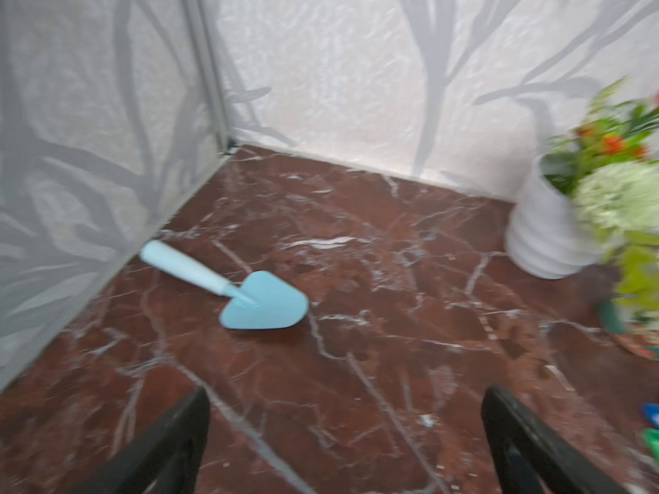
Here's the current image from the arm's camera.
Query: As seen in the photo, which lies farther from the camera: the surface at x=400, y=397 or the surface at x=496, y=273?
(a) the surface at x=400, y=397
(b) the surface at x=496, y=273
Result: b
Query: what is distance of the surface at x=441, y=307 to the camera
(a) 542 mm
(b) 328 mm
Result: b
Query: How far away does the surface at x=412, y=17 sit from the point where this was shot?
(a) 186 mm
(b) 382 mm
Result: b
